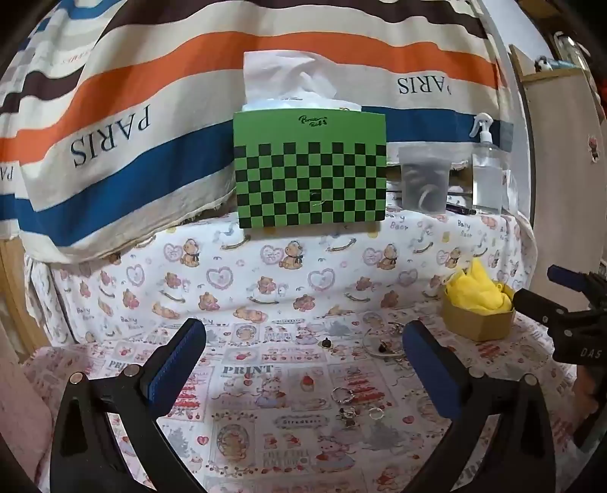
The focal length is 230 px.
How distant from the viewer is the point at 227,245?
0.278 m

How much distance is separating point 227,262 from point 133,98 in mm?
265

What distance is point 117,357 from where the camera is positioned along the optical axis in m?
0.216

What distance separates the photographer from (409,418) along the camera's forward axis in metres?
0.149

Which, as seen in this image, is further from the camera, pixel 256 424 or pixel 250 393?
pixel 250 393

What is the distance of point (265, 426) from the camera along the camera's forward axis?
15.3 centimetres

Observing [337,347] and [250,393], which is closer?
[250,393]

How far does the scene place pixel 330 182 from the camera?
0.818 ft

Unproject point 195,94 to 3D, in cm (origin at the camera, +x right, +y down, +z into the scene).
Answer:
(-13.2, -19.8, 21.9)

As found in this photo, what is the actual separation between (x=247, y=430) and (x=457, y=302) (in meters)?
0.312

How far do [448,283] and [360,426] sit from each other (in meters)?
0.250

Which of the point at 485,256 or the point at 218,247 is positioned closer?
the point at 218,247

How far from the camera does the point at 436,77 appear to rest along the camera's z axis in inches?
10.87

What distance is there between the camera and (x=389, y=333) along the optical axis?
0.275 metres

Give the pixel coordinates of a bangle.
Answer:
(382, 343)

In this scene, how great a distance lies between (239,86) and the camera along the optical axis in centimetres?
25.4

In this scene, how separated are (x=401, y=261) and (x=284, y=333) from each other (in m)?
0.191

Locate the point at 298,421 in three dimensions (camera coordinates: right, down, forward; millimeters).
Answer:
(-3, 142, 158)
